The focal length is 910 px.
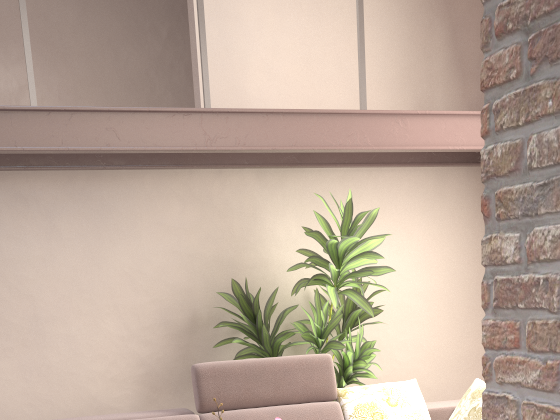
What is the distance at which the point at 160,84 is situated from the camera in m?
7.65

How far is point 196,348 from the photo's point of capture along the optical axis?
569 centimetres

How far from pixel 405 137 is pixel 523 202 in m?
3.78

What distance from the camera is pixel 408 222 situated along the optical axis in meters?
6.18

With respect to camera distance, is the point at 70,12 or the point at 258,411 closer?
the point at 258,411

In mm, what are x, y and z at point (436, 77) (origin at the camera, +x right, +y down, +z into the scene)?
(1022, -818, 6427)

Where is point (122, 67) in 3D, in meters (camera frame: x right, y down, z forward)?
(-1.18, -1.01, 7.57)

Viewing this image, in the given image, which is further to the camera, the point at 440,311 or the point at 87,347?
the point at 440,311

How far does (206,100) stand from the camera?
16.8 feet

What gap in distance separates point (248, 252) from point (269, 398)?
1.26 meters

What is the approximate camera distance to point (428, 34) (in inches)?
253

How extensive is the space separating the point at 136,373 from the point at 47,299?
0.67m

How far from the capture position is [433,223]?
6.23 meters

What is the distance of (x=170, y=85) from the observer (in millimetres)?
7668

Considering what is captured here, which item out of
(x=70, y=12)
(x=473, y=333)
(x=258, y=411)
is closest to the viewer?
(x=258, y=411)

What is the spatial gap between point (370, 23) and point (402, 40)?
9.2 inches

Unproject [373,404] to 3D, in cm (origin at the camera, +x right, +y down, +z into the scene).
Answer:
(51, 102, 489)

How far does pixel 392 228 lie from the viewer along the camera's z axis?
242 inches

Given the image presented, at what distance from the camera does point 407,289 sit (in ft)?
20.2

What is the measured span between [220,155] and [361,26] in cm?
110

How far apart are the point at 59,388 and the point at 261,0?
2.63 m

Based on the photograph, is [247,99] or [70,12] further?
[70,12]

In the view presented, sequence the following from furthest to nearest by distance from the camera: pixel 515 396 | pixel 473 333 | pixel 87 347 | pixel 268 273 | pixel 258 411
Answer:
pixel 473 333, pixel 268 273, pixel 87 347, pixel 258 411, pixel 515 396
